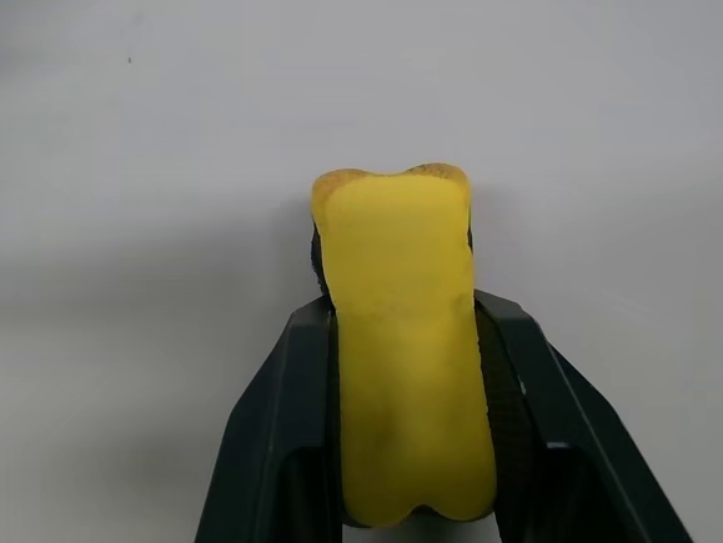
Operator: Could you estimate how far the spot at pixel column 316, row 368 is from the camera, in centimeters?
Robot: Around 7.1 cm
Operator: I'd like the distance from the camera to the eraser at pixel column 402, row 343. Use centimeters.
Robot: Around 8.2 cm
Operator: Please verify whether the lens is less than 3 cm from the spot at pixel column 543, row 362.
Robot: No
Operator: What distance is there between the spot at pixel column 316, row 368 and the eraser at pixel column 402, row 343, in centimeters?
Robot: Around 1.7 cm
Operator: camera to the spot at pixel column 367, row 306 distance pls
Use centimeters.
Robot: Around 8.5 cm
